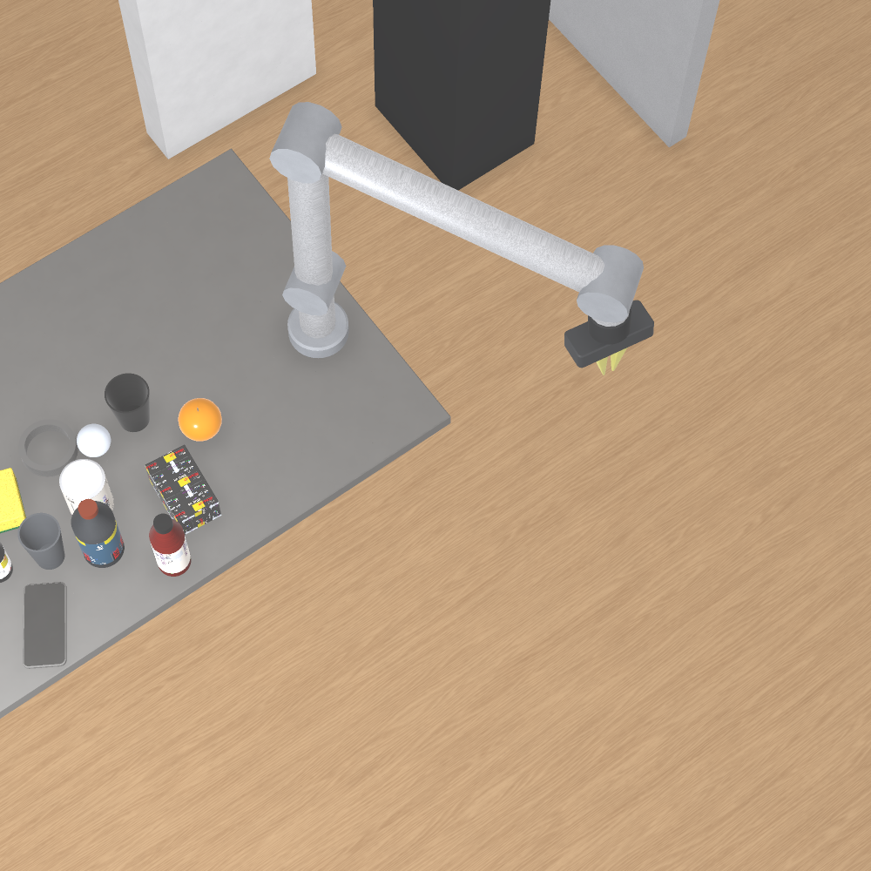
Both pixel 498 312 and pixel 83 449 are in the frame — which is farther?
pixel 498 312

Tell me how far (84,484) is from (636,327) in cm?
91.9

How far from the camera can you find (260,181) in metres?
4.36

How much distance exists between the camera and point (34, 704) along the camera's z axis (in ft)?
12.45

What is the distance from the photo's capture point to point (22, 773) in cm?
373.2

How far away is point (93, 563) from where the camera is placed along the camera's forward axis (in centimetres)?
299.3

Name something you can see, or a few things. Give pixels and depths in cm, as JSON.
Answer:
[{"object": "can", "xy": [84, 483], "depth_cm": 295.3}, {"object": "cup", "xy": [43, 540], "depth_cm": 300.6}]

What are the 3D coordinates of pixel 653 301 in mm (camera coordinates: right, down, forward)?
(505, -310, 4236)

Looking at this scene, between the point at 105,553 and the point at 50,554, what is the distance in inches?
3.42

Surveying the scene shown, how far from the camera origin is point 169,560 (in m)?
2.94

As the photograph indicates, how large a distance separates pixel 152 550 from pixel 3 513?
9.84 inches

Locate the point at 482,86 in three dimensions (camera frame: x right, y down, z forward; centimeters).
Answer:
(10.3, -76.9, 403.5)

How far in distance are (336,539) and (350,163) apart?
4.746 ft

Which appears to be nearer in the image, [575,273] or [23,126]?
[575,273]

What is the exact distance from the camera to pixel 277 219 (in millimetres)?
3303

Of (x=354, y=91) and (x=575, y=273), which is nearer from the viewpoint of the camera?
(x=575, y=273)

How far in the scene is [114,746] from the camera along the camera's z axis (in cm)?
376.0

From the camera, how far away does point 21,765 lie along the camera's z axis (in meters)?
3.74
